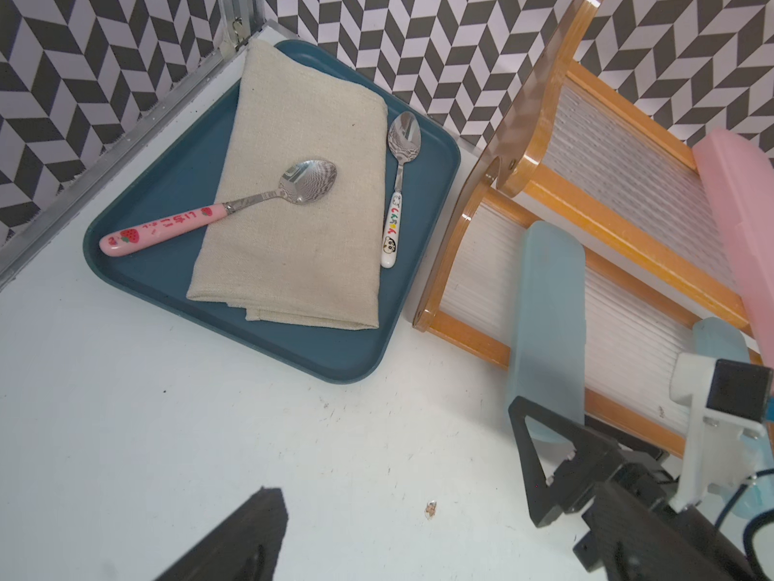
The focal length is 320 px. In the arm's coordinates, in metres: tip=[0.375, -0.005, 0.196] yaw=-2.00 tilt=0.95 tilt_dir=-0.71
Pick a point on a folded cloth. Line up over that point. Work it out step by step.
Folded cloth: pixel (303, 253)
Spot straight below the gripper: (336, 478)
Offset right in the image ≈ -0.051 m
Offset up in the image ≈ 0.174 m
Image right, in the arm's axes = (cos(yaw), sin(yaw)) = (cos(-2.00), sin(-2.00)) = (-0.416, -0.909)
Image up, in the arm's axes = (-sin(yaw), cos(yaw)) = (0.909, -0.416)
Move = offset right × image right + offset up × image up = -0.051 × (-0.416, -0.909) + 0.174 × (0.909, -0.416) = (0.179, -0.026) m
New position = tip + move = (0.375, -0.005) + (0.179, -0.026) = (0.554, -0.031) m
Distance to move = √(0.179² + (-0.026)²) = 0.181 m
Lined up before the move (within 0.02 m)? 0.181 ≥ 0.02, so no
